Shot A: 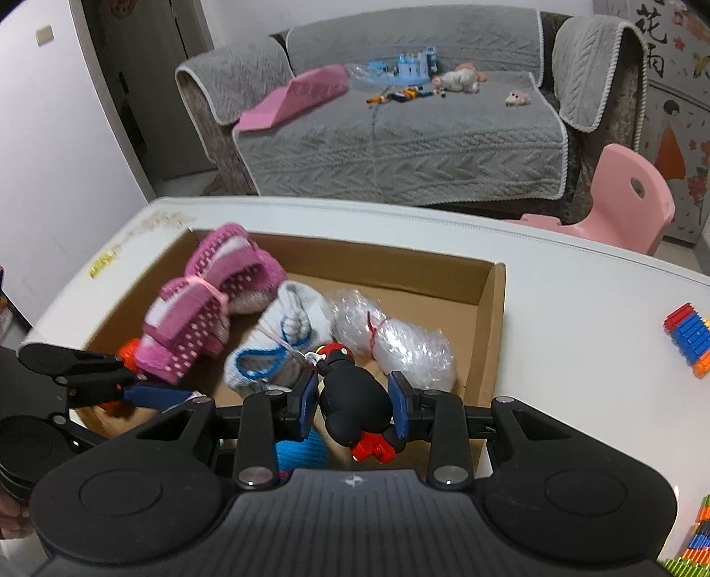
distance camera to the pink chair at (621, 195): 453 millimetres.
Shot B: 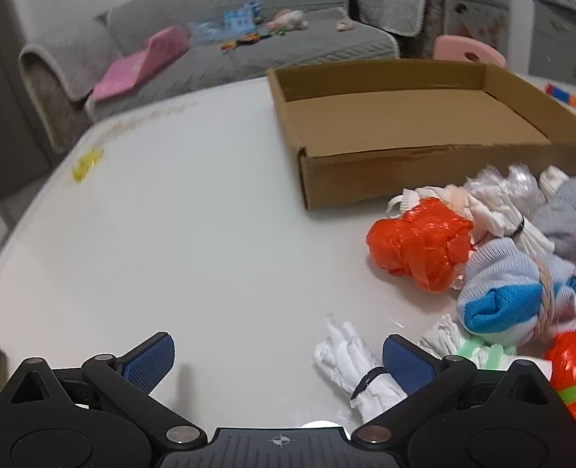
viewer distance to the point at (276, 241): 221 millimetres.
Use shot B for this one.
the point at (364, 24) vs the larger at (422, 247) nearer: The larger at (422, 247).
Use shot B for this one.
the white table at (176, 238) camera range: 237 millimetres.
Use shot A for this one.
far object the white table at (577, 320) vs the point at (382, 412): The white table at (577, 320).
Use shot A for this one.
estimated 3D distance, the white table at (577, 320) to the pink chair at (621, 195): 463 millimetres.
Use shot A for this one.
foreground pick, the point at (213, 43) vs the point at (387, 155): The point at (387, 155).
